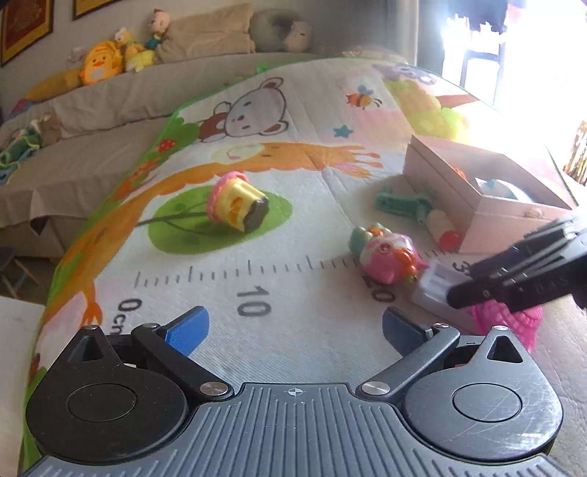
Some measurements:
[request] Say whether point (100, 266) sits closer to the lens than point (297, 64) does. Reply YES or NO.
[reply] YES
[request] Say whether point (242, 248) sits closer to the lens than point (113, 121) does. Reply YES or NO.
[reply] YES
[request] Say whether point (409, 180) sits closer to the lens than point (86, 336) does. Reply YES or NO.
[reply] NO
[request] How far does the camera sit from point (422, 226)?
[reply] ~287 millimetres
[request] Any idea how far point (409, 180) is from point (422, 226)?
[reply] ~115 millimetres
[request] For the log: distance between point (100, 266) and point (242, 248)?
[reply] ~152 millimetres
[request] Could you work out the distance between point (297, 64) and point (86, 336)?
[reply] ~803 millimetres
